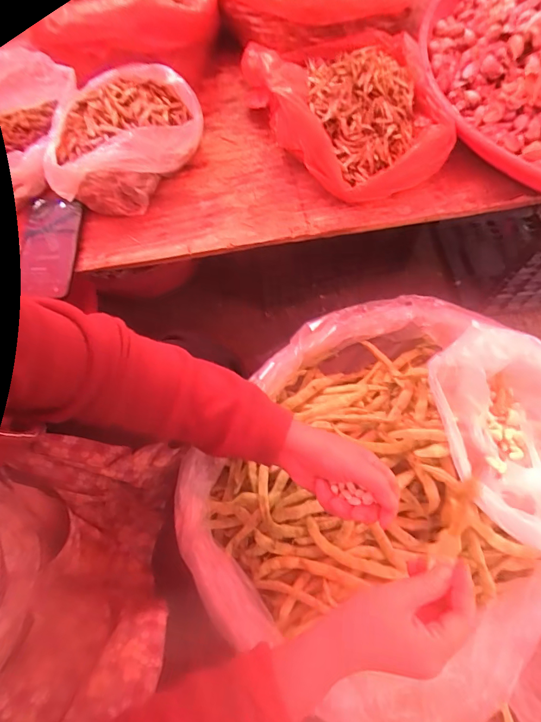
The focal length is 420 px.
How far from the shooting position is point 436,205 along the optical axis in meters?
0.603

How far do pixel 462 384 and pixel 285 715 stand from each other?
1.227 feet

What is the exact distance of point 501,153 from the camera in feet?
1.899

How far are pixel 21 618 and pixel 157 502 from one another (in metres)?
0.275

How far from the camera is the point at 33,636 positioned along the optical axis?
0.423 m

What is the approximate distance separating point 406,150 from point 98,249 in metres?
0.459

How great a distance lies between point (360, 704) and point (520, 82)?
825 mm

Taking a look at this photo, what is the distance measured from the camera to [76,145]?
2.018ft

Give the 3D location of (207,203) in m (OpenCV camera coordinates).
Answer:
(-0.095, -0.238, 0.629)

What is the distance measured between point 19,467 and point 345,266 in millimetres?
814

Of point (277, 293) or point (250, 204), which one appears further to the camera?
point (277, 293)

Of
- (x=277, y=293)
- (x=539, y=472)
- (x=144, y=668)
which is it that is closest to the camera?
(x=144, y=668)

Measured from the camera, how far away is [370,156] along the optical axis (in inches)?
23.55

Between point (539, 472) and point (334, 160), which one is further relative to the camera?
point (334, 160)

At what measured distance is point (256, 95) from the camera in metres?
0.662

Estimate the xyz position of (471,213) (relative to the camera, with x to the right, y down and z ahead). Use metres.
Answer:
(0.290, -0.212, 0.601)

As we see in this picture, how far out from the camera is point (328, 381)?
632 millimetres

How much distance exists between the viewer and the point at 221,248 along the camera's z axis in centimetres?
59.3

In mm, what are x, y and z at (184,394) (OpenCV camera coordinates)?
(-87, 34, 423)

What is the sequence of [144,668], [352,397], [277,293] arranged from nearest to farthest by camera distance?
1. [144,668]
2. [352,397]
3. [277,293]

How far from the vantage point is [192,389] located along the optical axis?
42.5 centimetres

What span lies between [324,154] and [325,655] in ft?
1.915

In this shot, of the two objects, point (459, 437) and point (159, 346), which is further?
point (459, 437)
